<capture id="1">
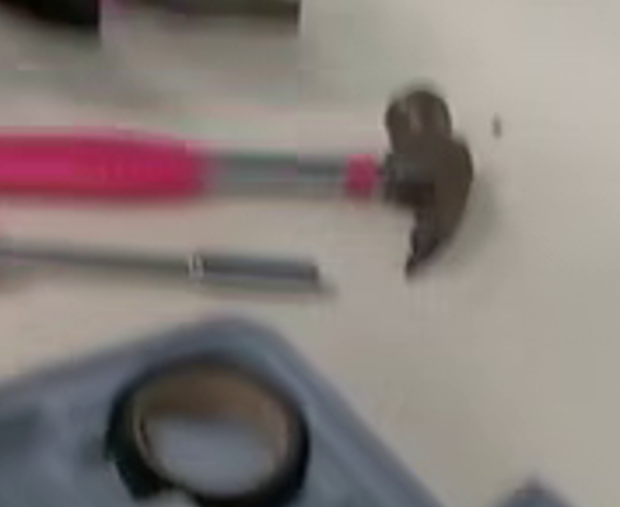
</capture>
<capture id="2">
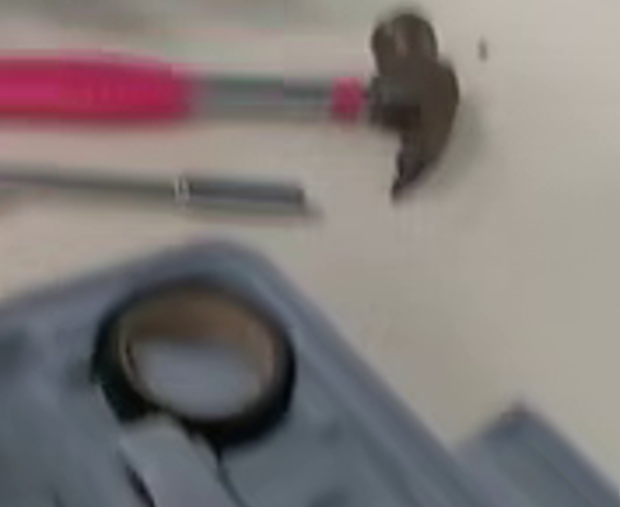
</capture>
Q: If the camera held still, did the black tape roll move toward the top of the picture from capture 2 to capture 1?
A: no
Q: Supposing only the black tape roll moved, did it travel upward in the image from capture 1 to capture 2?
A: yes
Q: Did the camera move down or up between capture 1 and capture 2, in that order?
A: down
